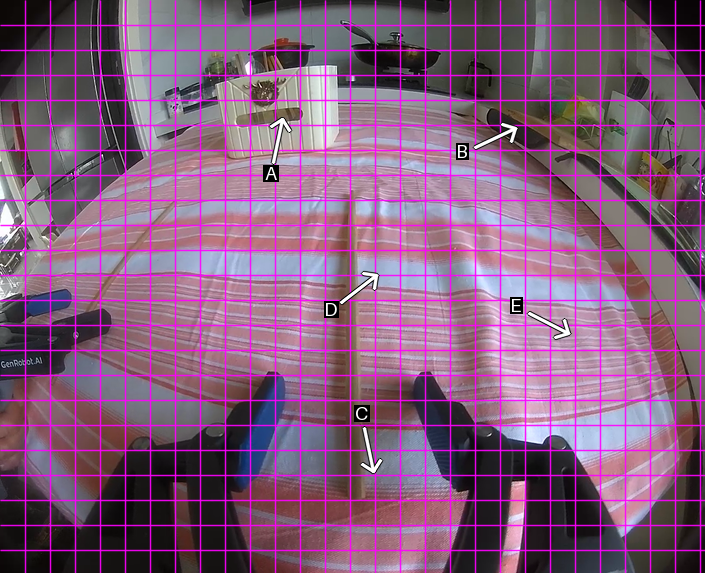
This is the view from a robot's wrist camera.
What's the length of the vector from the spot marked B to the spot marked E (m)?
0.487 m.
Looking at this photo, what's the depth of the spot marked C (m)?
0.093 m.
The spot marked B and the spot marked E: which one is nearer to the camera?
The spot marked E.
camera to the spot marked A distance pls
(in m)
0.285 m.
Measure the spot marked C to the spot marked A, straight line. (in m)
0.376 m.
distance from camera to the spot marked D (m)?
0.167 m.
